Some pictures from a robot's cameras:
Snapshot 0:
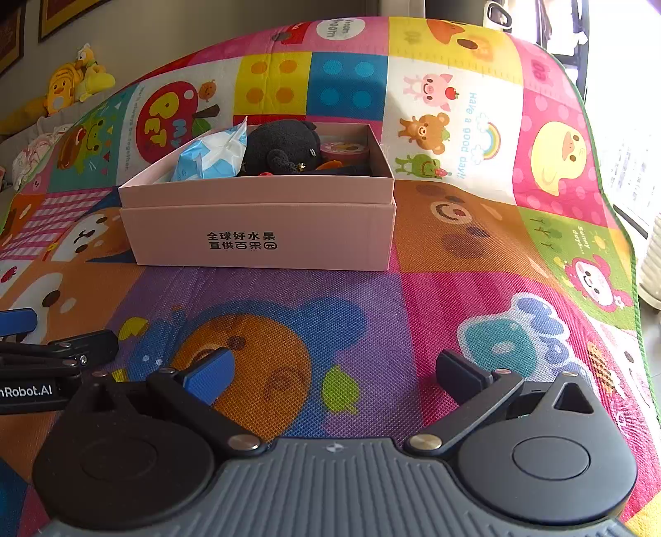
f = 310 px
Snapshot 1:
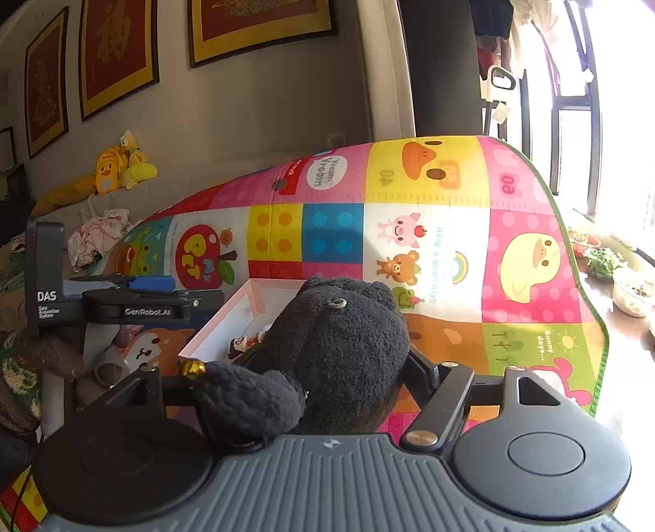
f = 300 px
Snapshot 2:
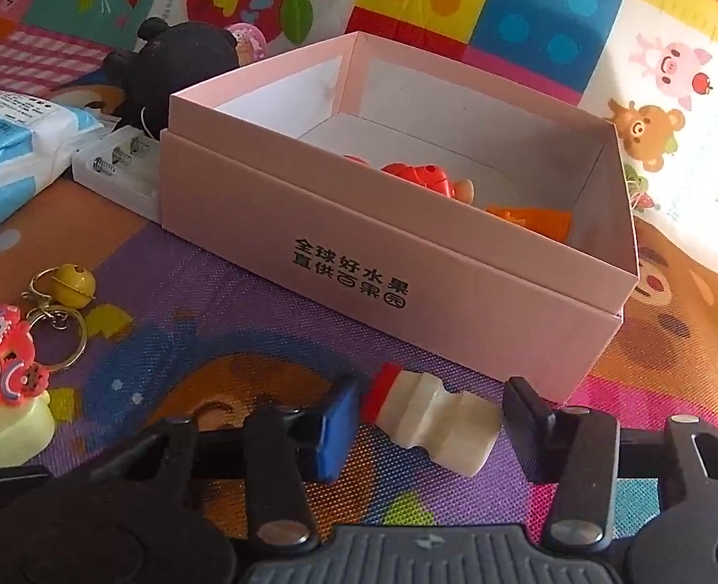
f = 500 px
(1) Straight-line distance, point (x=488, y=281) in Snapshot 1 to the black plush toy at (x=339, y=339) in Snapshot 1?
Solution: 431 millimeters.
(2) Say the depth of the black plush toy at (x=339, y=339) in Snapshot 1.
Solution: 101 millimeters.
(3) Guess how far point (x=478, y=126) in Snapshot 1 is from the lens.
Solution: 814 millimeters.
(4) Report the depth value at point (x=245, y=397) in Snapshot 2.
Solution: 170 millimeters.
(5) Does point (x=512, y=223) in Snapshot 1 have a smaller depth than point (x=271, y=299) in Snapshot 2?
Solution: No.
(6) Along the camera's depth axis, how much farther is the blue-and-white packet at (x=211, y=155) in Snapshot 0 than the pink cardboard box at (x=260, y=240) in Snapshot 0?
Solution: 35 millimeters.
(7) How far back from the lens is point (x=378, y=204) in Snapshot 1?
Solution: 460 millimeters.
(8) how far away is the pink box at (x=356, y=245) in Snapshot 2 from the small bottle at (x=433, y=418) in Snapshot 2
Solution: 68 millimeters.
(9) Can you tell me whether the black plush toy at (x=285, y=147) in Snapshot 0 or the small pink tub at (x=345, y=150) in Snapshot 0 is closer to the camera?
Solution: The black plush toy.
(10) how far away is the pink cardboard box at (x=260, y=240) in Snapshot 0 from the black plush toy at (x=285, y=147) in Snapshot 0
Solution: 112 millimeters.
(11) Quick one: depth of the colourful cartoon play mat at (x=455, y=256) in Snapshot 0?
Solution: 225 millimeters.
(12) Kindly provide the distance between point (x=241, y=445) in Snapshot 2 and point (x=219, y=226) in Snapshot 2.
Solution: 131 millimeters.
